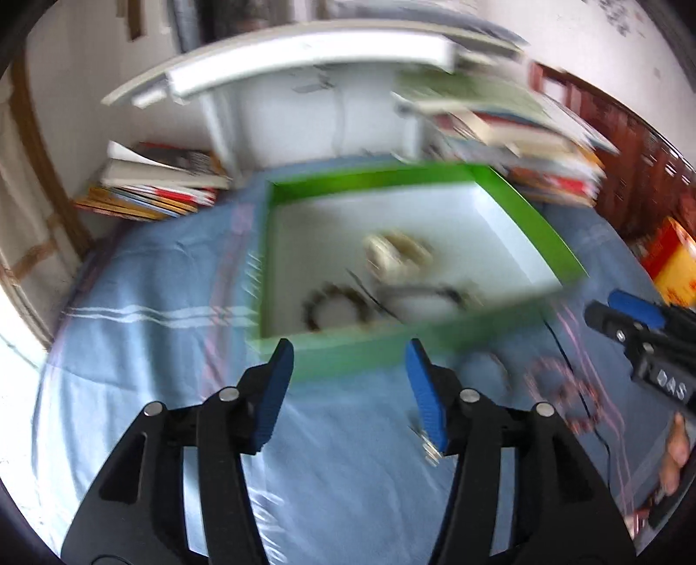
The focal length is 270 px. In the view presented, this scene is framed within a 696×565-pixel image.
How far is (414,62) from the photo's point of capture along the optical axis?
0.570 ft

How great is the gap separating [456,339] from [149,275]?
0.376m

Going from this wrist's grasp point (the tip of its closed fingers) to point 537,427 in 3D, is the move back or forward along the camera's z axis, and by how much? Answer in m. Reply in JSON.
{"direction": "back", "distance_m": 0.077}

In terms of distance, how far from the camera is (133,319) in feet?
0.801

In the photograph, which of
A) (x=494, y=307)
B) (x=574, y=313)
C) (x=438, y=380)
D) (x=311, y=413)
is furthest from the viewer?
(x=574, y=313)

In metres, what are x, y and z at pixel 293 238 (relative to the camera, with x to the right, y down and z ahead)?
(-0.065, -0.045, 0.313)

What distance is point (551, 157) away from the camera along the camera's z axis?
27.2 centimetres

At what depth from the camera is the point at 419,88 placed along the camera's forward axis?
0.259 meters

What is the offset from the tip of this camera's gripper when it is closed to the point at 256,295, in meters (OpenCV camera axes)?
(-0.061, -0.022, 0.044)

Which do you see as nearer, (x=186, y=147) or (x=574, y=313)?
(x=574, y=313)

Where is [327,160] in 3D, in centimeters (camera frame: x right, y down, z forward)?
(-4.1, -23.4, 50.8)

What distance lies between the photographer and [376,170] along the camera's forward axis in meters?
0.286

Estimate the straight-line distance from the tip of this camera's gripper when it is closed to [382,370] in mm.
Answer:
90

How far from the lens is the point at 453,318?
15.7cm

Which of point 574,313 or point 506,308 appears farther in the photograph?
point 574,313

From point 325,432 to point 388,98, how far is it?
539 millimetres

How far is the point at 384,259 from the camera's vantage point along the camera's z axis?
241mm

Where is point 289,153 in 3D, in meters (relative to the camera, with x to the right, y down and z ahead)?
(-0.120, -0.250, 0.497)

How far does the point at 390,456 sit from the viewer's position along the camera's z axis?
0.526 feet

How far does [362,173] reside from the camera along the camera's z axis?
28.7 centimetres

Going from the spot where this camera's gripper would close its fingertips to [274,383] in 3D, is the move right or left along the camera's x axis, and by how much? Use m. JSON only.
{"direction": "left", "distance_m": 0.025}

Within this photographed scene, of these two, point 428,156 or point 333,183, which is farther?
point 428,156

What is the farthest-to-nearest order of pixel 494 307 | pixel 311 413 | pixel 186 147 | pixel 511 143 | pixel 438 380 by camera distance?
pixel 186 147, pixel 511 143, pixel 311 413, pixel 494 307, pixel 438 380

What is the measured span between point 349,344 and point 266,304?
80mm

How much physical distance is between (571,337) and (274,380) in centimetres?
27.8

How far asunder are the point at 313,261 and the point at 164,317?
18.8 cm

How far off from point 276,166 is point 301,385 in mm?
446
